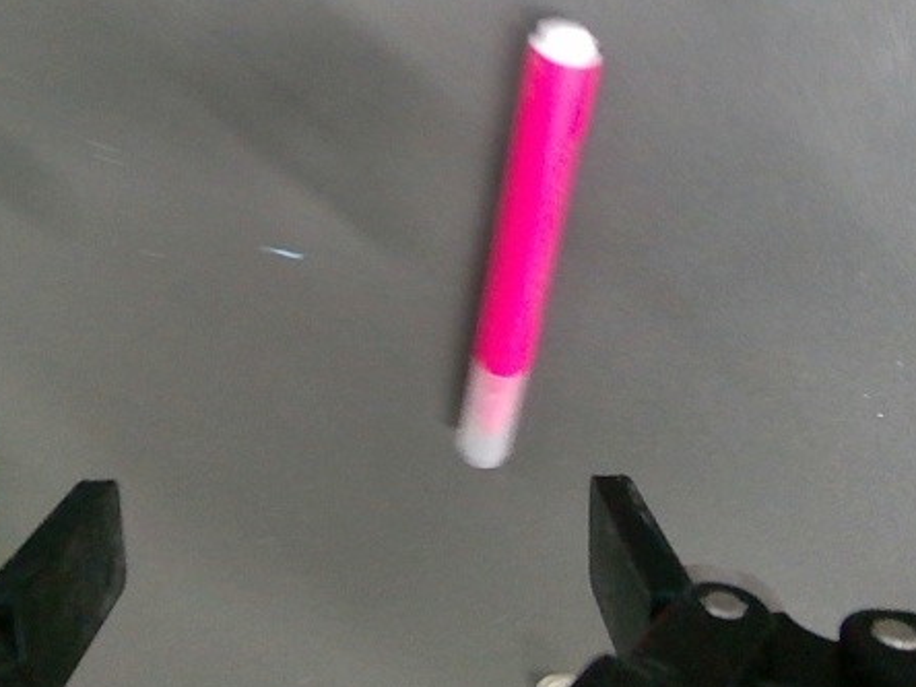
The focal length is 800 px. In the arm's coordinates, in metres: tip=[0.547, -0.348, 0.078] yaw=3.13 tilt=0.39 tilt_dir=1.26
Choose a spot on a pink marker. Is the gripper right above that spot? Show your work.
Pink marker: at (564, 62)
Where the gripper would land: (406, 315)
Offset right in the picture ≈ 0.040 m
Offset up in the picture ≈ 0.079 m
Picture right, in the arm's axes = (cos(yaw), sin(yaw)) = (cos(3.13), sin(3.13)) = (-1.000, 0.012)
Picture up, in the arm's axes = (-sin(yaw), cos(yaw)) = (-0.012, -1.000)
Move = offset right · picture right + offset up · picture up = 0.040 · (-1.000, 0.012) + 0.079 · (-0.012, -1.000) = (-0.041, -0.079) m
New position = tip + move = (0.547, -0.348) + (-0.041, -0.079) = (0.506, -0.427) m
Length of the move = √((-0.041)² + (-0.079)²) = 0.089 m
Lined up (within 0.02 m)? 0.089 ≥ 0.02, so no
